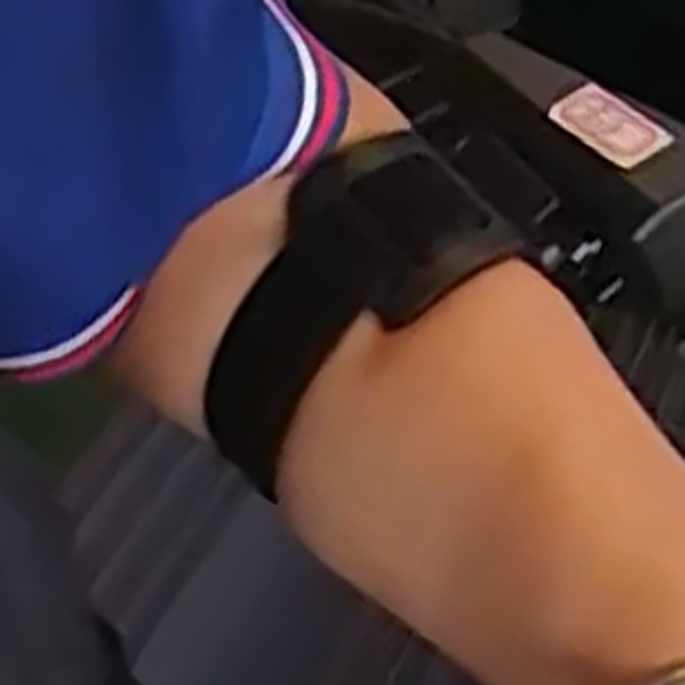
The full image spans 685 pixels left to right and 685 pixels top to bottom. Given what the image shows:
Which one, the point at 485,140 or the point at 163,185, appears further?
the point at 485,140

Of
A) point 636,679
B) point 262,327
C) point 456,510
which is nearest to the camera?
point 636,679

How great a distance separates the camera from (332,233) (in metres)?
0.315

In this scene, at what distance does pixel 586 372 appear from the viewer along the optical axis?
303mm

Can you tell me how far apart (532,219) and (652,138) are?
1.18 inches

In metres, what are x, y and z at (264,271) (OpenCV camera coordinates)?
(-0.015, -0.014, 0.321)

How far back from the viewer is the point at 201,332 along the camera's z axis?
0.333 meters

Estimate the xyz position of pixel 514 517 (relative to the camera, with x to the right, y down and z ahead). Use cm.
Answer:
(2.9, 2.9, 27.7)

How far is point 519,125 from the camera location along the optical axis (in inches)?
13.67

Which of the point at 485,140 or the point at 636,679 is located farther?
the point at 485,140

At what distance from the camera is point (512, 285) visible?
0.312 meters

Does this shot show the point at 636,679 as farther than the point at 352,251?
No

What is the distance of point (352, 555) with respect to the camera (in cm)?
31.5

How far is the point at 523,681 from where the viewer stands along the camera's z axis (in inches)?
11.13

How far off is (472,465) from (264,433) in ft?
0.207

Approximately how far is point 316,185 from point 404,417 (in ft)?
0.166

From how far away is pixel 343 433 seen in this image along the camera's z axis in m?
0.309

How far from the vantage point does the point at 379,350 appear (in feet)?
1.001

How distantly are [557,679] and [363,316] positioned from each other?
7.7cm

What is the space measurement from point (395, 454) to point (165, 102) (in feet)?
0.244

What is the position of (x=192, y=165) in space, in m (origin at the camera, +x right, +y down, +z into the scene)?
(-0.027, -0.032, 0.299)

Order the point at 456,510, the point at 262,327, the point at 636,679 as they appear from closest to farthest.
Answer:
1. the point at 636,679
2. the point at 456,510
3. the point at 262,327
